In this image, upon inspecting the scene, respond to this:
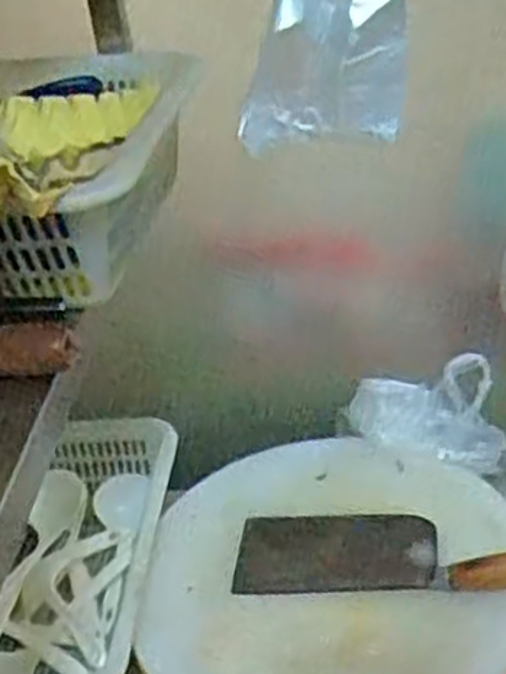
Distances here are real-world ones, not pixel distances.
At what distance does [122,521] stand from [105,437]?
93mm

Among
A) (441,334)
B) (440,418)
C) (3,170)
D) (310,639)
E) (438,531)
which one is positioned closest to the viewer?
(3,170)

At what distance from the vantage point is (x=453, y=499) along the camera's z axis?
94.2 cm

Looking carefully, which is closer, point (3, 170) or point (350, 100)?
point (3, 170)

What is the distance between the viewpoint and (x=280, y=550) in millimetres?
911

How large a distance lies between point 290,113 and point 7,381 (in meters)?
0.423

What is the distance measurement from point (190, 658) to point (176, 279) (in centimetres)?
45.1

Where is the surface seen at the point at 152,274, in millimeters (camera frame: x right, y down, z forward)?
(-116, -72, 1111)

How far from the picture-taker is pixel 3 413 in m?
0.593

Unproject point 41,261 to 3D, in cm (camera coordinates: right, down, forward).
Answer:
(-13.4, -4.7, 61.0)

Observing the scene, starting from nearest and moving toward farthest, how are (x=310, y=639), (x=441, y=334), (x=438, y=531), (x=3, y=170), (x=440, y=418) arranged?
1. (x=3, y=170)
2. (x=310, y=639)
3. (x=438, y=531)
4. (x=440, y=418)
5. (x=441, y=334)

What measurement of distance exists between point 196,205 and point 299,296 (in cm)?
19.2

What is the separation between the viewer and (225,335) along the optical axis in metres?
1.185

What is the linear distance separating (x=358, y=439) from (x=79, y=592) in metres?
0.331

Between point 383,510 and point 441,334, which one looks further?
point 441,334

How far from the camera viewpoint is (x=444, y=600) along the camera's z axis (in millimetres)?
826

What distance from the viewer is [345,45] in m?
0.850

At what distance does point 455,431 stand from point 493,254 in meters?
0.205

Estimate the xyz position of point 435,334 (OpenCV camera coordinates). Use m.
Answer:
(0.227, -0.003, 1.159)

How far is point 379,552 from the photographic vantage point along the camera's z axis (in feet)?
2.903

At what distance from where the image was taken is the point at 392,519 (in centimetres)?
92.9

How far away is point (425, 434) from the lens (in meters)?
1.032

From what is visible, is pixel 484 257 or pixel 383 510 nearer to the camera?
pixel 383 510
